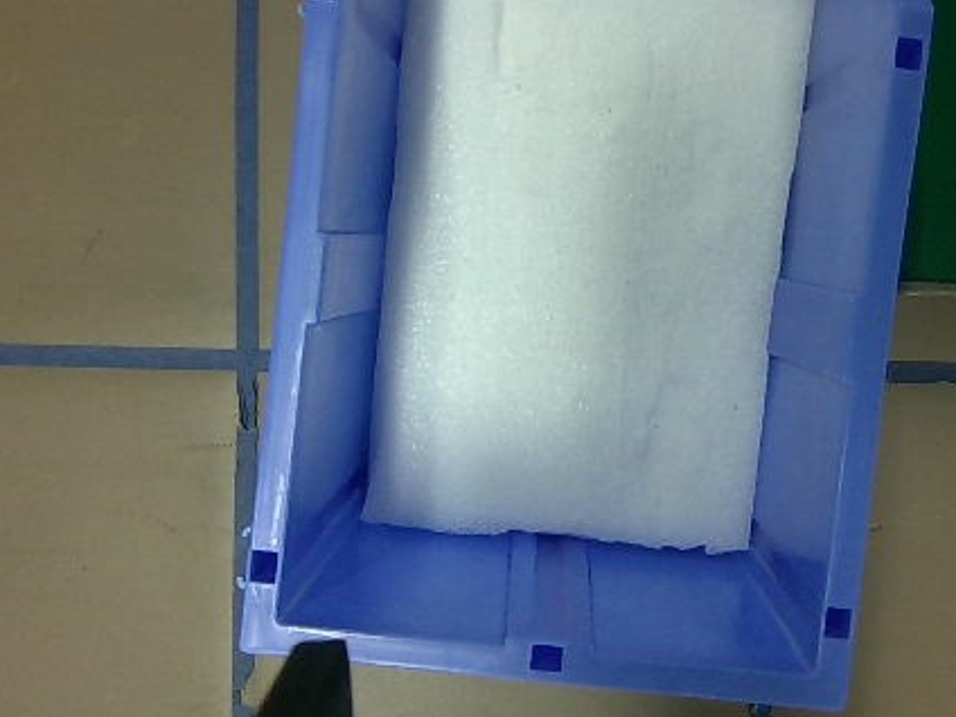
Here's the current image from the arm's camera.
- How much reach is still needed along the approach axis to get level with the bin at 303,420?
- 7.3 in
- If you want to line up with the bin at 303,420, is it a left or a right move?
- left
